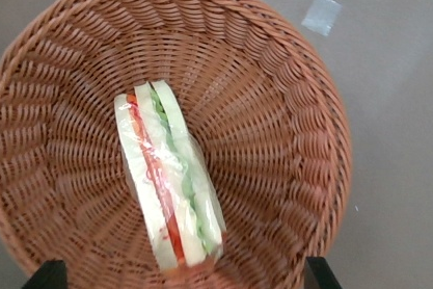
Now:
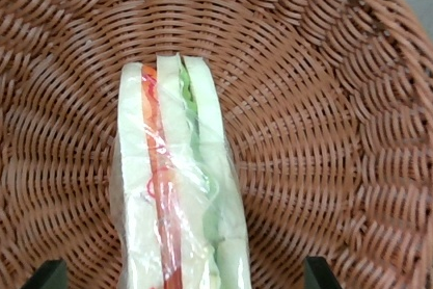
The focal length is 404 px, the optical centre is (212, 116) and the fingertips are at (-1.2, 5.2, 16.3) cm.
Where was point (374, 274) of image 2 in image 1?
[310, 191]
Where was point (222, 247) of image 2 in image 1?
[195, 198]
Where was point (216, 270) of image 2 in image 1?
[193, 211]
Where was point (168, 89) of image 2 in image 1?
[146, 109]
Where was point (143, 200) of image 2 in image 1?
[145, 182]
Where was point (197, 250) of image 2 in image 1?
[180, 203]
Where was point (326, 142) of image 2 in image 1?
[263, 113]
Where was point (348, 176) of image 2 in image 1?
[284, 131]
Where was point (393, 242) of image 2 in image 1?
[316, 169]
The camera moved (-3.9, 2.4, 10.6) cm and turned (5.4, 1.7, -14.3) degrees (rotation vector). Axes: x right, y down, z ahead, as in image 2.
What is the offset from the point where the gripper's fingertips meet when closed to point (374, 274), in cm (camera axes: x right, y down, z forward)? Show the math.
In image 1: (310, 191)
Lens distortion: small
With the camera's turn undone = (310, 191) rotated by (-5.4, -1.7, 14.3) degrees = (273, 251)
Shift in x = 273 − 374 = -101 px
Pixels from centre = 273 − 212 = 61 px
Depth = (focal length × move right − pixels from centre × move ahead) / shift = (404 × (-3.9) − 61 × 10.6) / (-101) = (-1575.6 − 646.6) / (-101) = -2222.2 / (-101) = 22.0 cm
Right of the camera ≈ 8.9 cm
Down from the camera ≈ 8.8 cm
From the fingertips = (right, down, depth) − fingertips = (8.9, 8.8, 22.0) − (-1.2, 5.2, 16.3) = (10.1, 3.6, 5.7) cm
If I closed now, would that point be between the fingertips? no
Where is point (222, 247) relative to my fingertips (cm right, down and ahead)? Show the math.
In image 1: (195, 198)
Lens distortion: small
With the camera's turn undone = (195, 198) rotated by (-5.4, -1.7, 14.3) degrees = (157, 230)
Shift in x = 157 − 222 = -65 px
Pixels from centre = 157 − 212 = -55 px
Depth = (focal length × move right − pixels from centre × move ahead) / shift = (404 × (-3.9) − (-55) × 10.6) / (-65) = (-1575.6 − (-583)) / (-65) = -992.6 / (-65) = 15.3 cm
Right of the camera = (x − centre x) × depth / focal length = (222 − 212) × 15.3 / 404 = 0.4 cm
Down from the camera = (y − centre y) × depth / focal length = (247 − 116) × 15.3 / 404 = 5.0 cm
From the fingertips = (right, down, depth) − fingertips = (0.4, 5.0, 15.3) − (-1.2, 5.2, 16.3) = (1.6, -0.2, -1.0) cm
If I closed now, would that point be between the fingertips? yes
